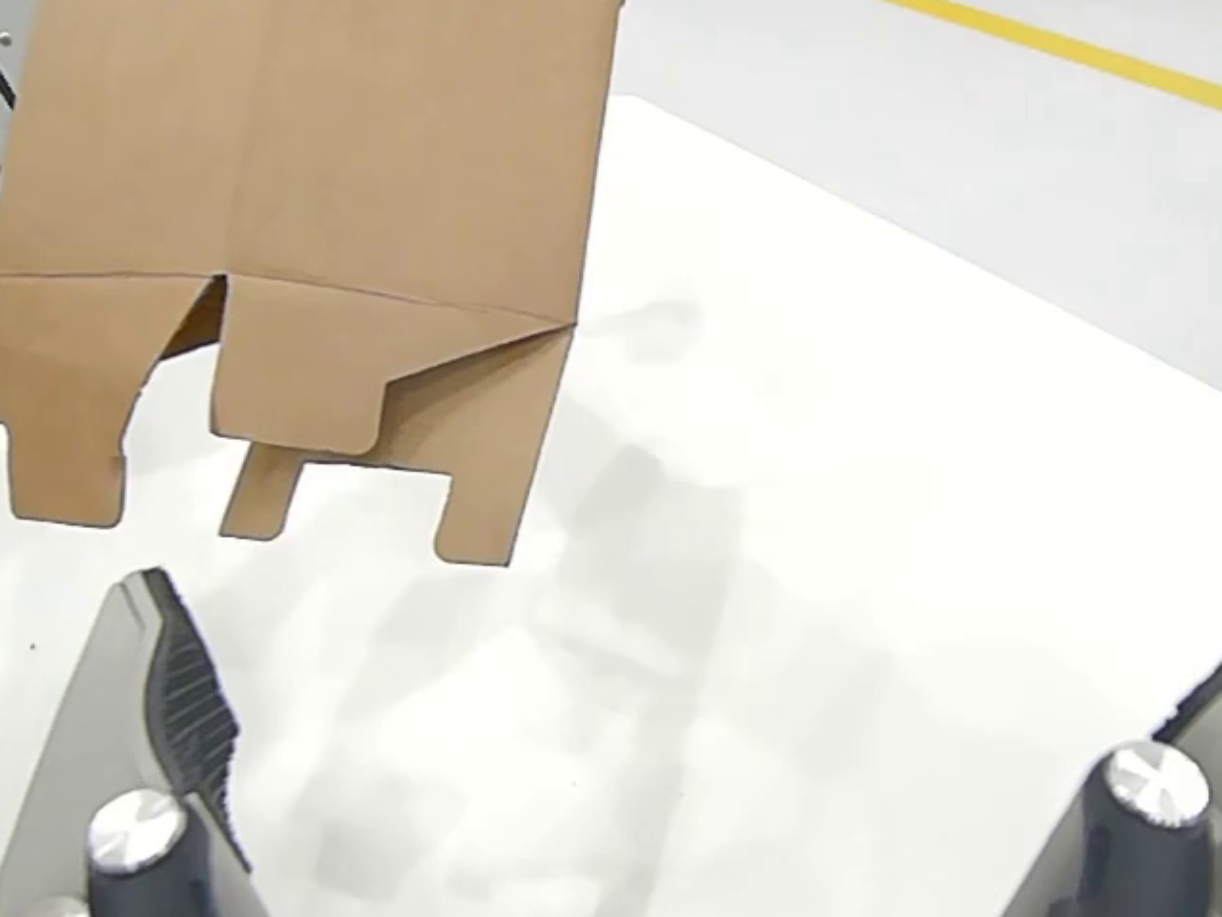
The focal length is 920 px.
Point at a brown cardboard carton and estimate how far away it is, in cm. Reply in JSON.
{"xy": [311, 139], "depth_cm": 20.4}
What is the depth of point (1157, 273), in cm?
144.8
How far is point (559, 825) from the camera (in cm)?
36.1
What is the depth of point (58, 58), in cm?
21.3
